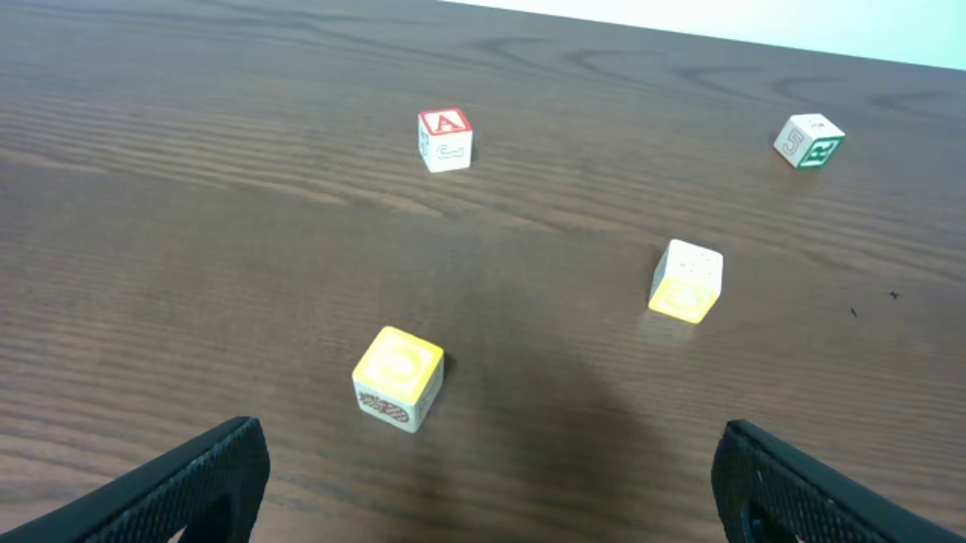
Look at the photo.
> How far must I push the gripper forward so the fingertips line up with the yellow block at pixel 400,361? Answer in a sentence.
The yellow block at pixel 400,361 lies ahead of the gripper tips, along the gripper axis, by 10.0 cm.
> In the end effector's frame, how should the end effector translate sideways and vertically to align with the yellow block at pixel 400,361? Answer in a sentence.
To center the yellow block at pixel 400,361 on the tool axis, the gripper moves 3.6 cm to the left and 5.4 cm down.
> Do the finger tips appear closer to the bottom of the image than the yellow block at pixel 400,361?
Yes.
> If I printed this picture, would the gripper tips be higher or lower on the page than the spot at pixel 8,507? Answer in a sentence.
In the picture, the gripper tips appear higher than the spot at pixel 8,507.
